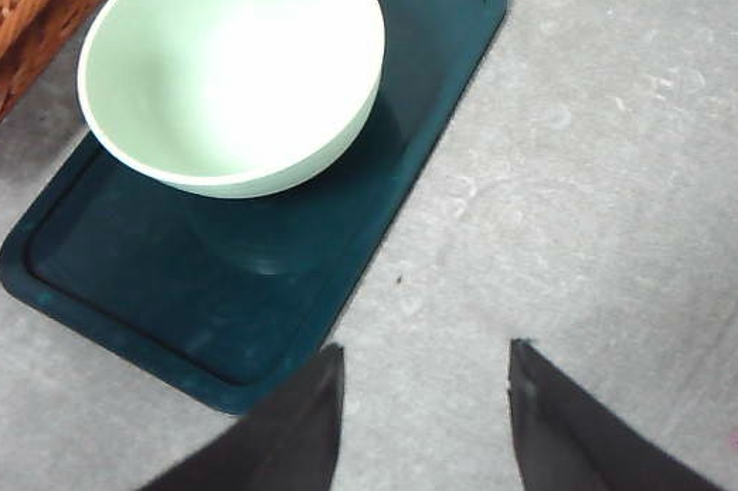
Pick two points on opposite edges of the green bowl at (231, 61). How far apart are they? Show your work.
Real size ≈ 12.9 cm
Edges: (80, 65), (381, 65)
Apparent size = 381 - 80 = 301 px
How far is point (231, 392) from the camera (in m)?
0.275
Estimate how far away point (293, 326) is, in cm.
28.9
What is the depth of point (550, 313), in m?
0.289
